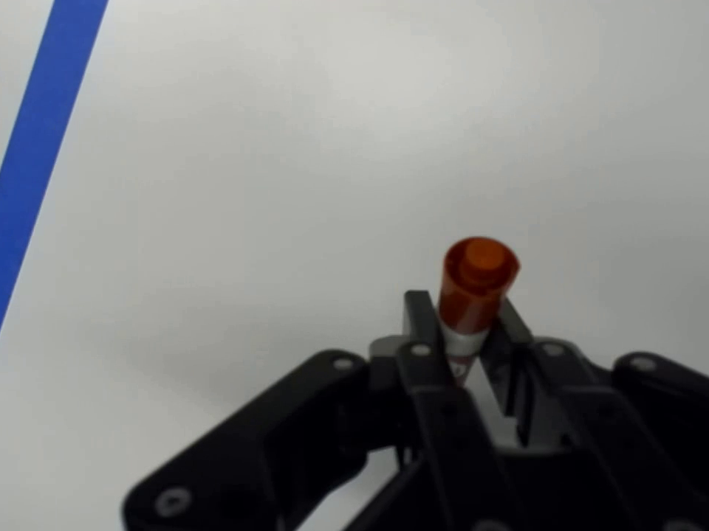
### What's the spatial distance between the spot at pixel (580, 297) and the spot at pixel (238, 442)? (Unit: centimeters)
19.3

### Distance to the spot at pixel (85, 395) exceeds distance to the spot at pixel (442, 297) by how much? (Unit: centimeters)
12.1

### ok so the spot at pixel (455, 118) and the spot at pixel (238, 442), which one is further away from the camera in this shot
spot at pixel (455, 118)

